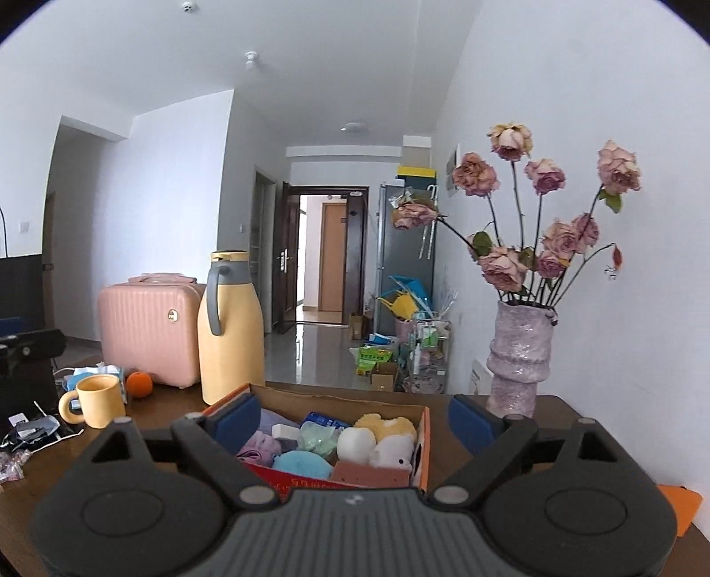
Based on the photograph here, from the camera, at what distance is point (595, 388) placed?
58.7 cm

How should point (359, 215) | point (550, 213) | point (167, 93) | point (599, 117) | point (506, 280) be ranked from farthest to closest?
1. point (359, 215)
2. point (167, 93)
3. point (550, 213)
4. point (599, 117)
5. point (506, 280)

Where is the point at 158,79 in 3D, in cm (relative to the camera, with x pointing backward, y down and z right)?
(-200.4, -218.6, -180.0)

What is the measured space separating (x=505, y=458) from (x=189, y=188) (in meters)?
3.310

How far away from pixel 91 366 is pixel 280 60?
8.648 ft

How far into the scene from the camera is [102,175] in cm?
269.9

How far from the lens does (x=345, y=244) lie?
4.960 m

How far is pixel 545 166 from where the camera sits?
38.8 centimetres

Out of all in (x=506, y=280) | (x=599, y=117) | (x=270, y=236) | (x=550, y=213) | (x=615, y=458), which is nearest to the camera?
(x=615, y=458)

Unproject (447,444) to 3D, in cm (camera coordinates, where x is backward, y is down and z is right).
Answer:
(-53.1, 21.9, 16.0)

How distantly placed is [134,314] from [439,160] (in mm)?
2972

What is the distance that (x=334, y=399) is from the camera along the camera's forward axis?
55.7cm

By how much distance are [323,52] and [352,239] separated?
10.047ft

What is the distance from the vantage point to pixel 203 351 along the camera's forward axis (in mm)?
613

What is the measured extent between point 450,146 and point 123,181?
3.306 meters

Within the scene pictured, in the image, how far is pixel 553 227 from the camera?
1.498 ft

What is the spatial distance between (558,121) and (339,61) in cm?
222.0

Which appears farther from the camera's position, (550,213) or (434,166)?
(434,166)

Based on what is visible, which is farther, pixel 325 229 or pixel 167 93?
pixel 325 229

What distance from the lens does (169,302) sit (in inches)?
24.95

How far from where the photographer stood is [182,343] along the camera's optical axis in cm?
65.0

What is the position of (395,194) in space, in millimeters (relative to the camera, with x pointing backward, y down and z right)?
(-3047, -1207, 382)

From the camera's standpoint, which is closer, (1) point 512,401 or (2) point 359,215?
(1) point 512,401
